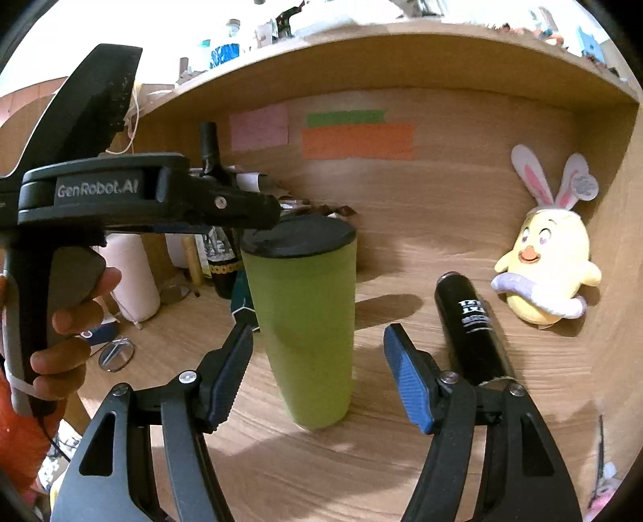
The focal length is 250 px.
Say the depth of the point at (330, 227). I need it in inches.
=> 5 inches
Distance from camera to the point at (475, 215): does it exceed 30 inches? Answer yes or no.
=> no
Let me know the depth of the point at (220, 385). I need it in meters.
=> 0.07 meters
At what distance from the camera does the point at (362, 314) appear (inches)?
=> 14 inches
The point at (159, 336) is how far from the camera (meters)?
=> 0.32 meters
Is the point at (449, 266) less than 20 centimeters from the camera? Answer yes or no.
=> no
